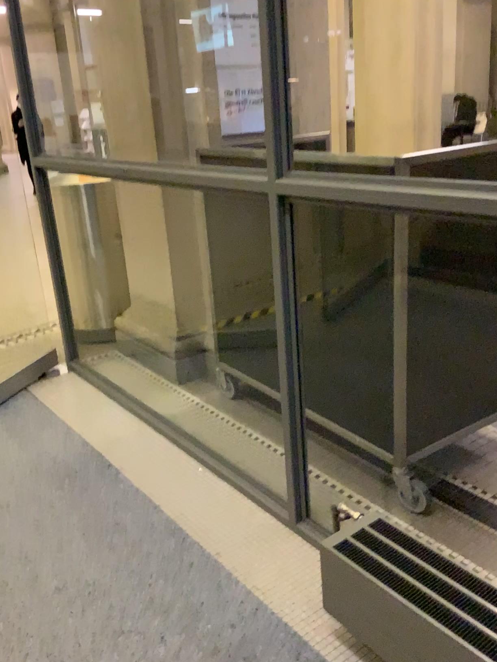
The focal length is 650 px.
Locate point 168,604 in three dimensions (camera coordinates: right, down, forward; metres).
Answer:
(-0.23, 0.78, 1.88)

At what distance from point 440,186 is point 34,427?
2.28m

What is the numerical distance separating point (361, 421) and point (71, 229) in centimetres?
228

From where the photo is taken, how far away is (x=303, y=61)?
361 centimetres

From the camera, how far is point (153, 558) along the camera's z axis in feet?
6.78

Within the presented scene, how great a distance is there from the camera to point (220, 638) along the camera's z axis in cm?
174

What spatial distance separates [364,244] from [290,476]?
83 cm

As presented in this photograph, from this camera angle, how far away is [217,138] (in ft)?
10.2

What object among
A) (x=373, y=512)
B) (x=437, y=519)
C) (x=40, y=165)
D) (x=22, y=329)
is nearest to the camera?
(x=373, y=512)

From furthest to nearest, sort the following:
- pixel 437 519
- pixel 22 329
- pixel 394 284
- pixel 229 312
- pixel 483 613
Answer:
pixel 22 329
pixel 229 312
pixel 437 519
pixel 394 284
pixel 483 613

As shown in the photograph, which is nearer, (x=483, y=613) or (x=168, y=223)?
(x=483, y=613)

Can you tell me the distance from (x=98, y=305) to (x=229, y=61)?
5.52 ft

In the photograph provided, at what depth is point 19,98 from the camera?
3.21 m

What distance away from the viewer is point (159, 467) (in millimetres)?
2572

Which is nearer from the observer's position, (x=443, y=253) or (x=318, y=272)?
(x=443, y=253)

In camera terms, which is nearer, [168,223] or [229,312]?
[229,312]

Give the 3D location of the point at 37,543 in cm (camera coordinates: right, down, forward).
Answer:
(-70, 71, 218)

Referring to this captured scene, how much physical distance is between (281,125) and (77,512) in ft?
4.94

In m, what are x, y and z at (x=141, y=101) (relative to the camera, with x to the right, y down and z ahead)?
(-0.53, -1.14, 3.17)

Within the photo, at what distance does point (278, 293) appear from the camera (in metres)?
2.03

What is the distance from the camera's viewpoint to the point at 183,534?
2169 millimetres

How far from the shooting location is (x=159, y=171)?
2.83m

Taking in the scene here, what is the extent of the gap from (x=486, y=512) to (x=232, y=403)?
127cm
